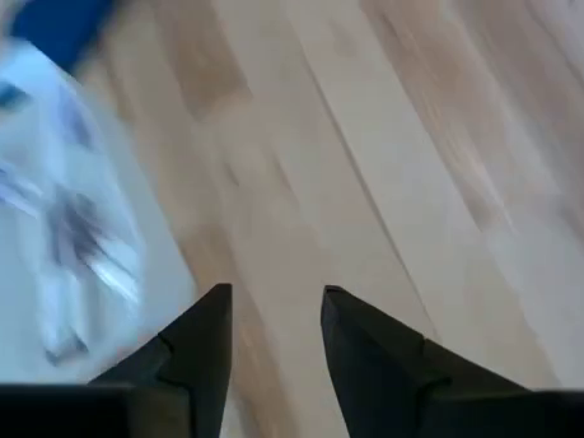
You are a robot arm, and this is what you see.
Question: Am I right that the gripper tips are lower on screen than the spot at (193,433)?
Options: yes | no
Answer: no

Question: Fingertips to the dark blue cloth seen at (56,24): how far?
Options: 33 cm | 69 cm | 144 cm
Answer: 33 cm

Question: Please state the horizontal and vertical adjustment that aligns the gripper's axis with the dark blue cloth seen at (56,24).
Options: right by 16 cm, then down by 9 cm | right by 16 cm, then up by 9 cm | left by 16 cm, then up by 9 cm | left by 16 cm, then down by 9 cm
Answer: left by 16 cm, then up by 9 cm

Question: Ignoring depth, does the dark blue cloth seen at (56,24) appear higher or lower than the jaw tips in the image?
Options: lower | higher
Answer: higher

